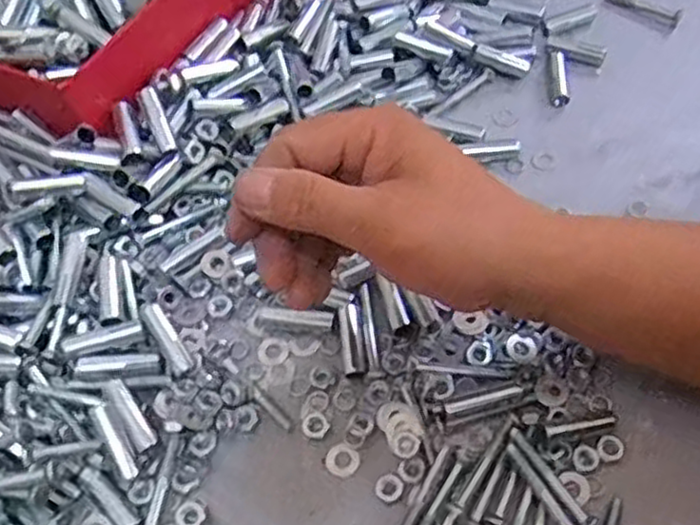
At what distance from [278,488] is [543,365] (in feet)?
0.474

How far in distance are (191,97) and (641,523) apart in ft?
1.106

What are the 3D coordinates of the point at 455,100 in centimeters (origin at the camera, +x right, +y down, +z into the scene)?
(6.8, -10.4, 47.4)

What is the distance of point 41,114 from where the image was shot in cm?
44.7

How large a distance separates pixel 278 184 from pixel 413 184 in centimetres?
5.3

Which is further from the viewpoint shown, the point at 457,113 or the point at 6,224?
the point at 457,113

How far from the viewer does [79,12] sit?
0.445 metres

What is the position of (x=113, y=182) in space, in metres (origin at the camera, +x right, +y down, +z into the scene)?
(-0.129, -0.044, 0.423)

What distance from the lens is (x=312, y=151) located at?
0.307 meters

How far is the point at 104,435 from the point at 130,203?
0.129 m

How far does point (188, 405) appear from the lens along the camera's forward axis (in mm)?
374

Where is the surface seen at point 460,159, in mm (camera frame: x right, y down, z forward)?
(46, -42, 302)

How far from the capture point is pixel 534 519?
32.9cm

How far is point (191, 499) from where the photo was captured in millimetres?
354

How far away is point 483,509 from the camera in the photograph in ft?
1.089

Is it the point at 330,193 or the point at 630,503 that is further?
the point at 630,503

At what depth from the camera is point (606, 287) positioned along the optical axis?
305mm

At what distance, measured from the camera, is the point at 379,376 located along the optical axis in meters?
0.374

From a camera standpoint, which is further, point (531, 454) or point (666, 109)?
point (666, 109)

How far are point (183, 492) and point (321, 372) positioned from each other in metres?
0.088

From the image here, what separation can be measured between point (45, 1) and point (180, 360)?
22.5cm

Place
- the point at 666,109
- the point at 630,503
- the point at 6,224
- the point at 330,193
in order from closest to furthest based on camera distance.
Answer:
the point at 330,193, the point at 630,503, the point at 6,224, the point at 666,109

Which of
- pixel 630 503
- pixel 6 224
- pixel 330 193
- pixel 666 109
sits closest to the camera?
pixel 330 193
